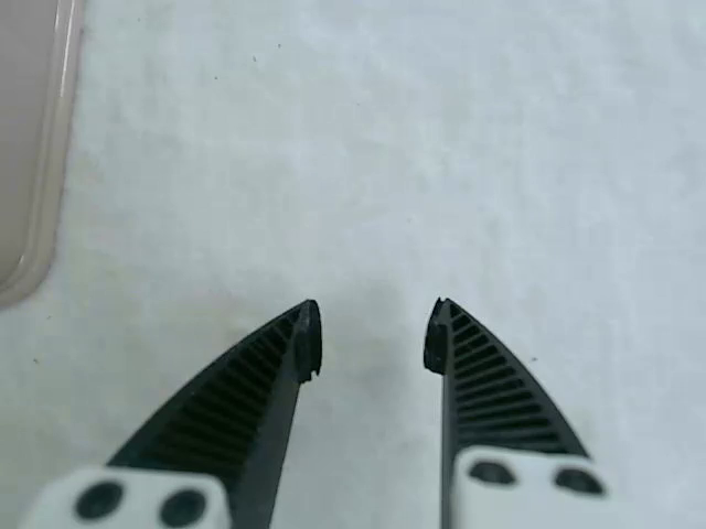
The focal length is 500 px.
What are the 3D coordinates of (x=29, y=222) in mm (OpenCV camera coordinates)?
(-124, -16, 185)

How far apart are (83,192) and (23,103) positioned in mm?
39

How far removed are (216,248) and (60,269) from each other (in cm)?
6.2

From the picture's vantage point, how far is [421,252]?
0.716 feet

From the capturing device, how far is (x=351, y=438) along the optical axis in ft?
0.682

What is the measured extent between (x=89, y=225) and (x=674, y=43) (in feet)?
0.918

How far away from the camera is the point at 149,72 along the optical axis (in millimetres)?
210

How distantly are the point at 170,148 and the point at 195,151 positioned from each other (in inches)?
0.40

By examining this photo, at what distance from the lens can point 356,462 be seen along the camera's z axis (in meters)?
0.207

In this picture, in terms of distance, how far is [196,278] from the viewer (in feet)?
0.674

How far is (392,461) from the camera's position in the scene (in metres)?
0.207

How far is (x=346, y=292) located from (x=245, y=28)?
0.394 feet

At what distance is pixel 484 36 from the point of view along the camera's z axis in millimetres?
231

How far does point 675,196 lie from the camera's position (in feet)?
0.766

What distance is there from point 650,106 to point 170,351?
0.797 feet

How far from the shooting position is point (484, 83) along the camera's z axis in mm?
229

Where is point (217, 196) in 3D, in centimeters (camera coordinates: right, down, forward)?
(-6.2, -2.9, 20.9)

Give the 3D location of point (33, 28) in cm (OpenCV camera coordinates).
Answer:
(-11.8, -8.4, 17.6)
